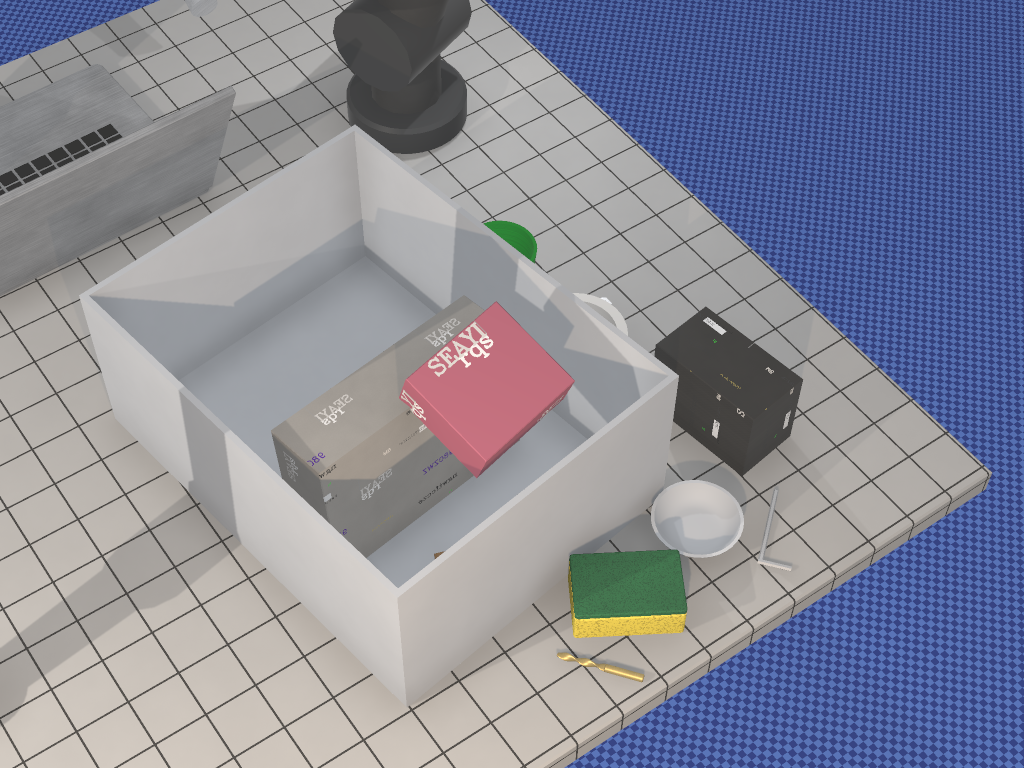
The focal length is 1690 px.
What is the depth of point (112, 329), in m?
1.38
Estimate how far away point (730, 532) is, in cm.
145.2
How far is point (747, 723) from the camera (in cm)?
212.7
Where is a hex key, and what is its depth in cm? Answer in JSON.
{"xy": [766, 537], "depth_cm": 145.5}
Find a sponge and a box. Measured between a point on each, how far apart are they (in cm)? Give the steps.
Sponge: at (627, 593), depth: about 138.1 cm
Box: at (486, 389), depth: about 133.0 cm
Difference across the image: about 20.3 cm
Depth difference = 138.1 - 133.0 = 5.1 cm
Distance = sqrt(difference across the image^2 + depth difference^2) = sqrt(20.3^2 + 5.1^2) = 20.9 cm
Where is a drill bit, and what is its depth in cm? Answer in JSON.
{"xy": [603, 667], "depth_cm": 137.5}
